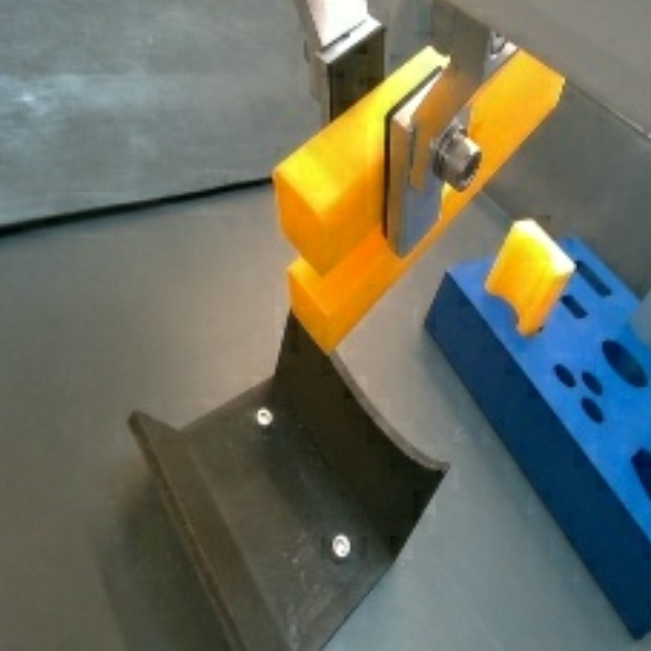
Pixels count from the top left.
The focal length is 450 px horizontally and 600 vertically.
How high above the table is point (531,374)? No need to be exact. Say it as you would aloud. Five centimetres.
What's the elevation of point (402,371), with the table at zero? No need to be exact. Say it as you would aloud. Zero centimetres.
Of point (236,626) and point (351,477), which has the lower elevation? Point (351,477).
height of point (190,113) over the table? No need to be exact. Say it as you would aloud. Four centimetres.
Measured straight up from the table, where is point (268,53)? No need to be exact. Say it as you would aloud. Seven centimetres.
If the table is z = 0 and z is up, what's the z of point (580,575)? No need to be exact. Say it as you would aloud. Zero centimetres.
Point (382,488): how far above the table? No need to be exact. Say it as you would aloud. Three centimetres.
